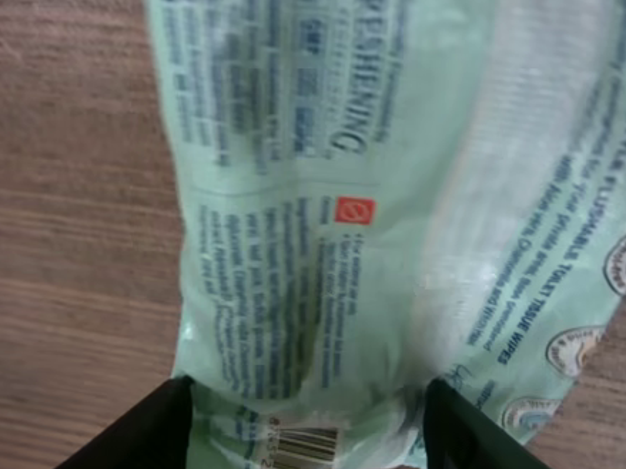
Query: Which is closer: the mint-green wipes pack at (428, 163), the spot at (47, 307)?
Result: the mint-green wipes pack at (428, 163)
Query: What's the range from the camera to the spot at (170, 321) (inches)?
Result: approx. 4.6 inches
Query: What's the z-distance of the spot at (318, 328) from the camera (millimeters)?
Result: approx. 93 millimeters
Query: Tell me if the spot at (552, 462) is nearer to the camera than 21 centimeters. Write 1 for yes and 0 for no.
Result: 1
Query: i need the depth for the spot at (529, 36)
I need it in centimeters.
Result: approx. 7.4 centimeters
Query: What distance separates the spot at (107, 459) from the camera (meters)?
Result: approx. 0.061 meters
